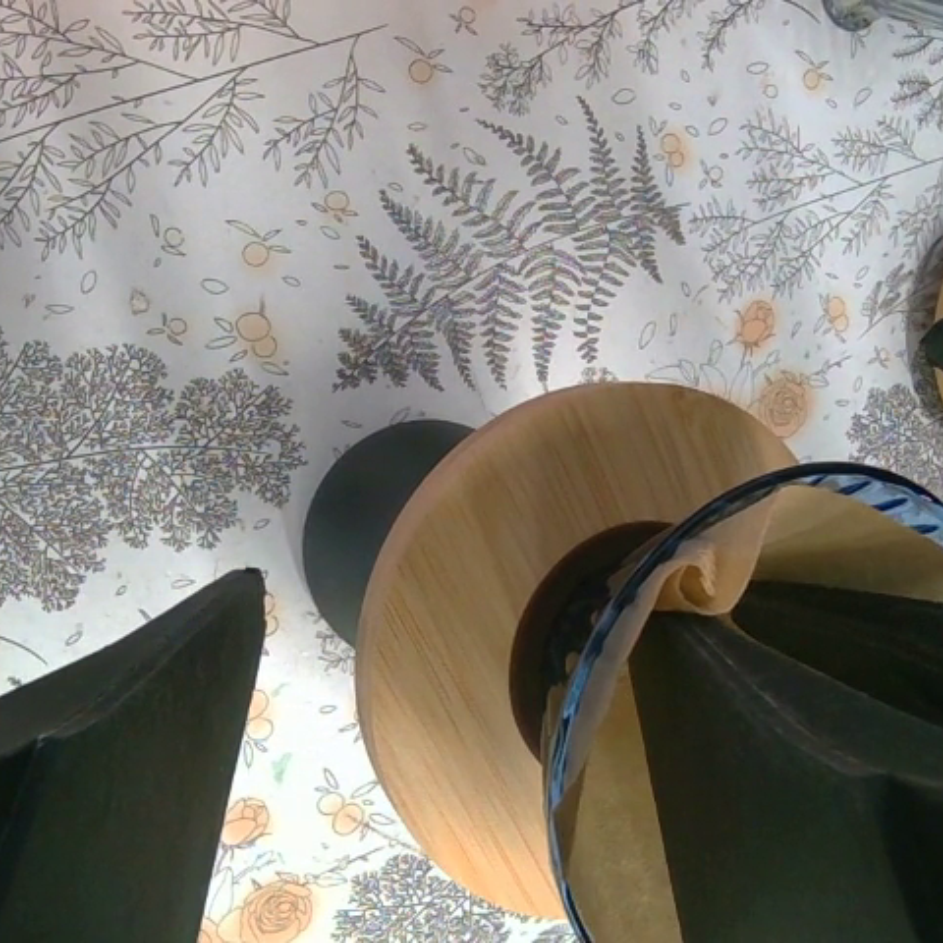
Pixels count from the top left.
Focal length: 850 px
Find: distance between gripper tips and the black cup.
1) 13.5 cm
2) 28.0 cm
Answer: 1
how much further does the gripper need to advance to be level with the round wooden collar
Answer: 0.7 cm
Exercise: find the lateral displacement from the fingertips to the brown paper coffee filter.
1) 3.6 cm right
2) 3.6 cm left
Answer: 1
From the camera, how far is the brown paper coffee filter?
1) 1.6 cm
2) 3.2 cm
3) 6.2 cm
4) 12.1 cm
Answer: 4
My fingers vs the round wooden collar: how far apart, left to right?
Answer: 0.8 cm right
